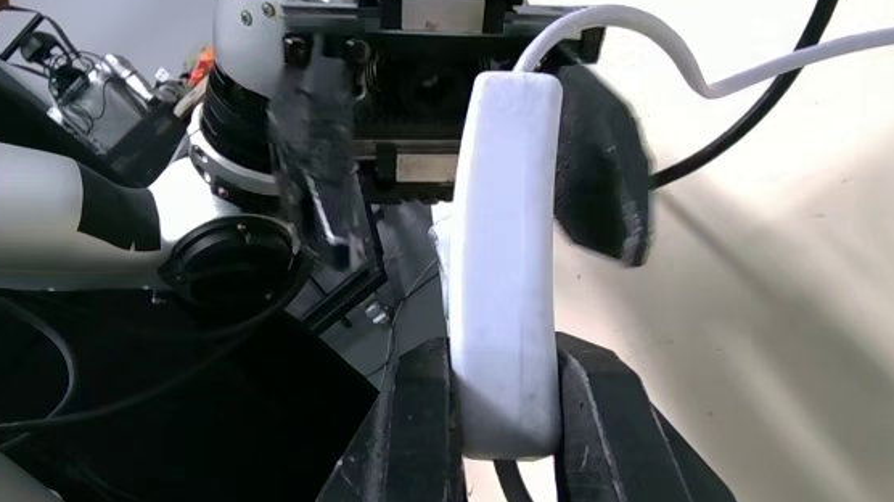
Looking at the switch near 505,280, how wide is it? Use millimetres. 15 mm
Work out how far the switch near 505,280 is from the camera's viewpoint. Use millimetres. 85 mm
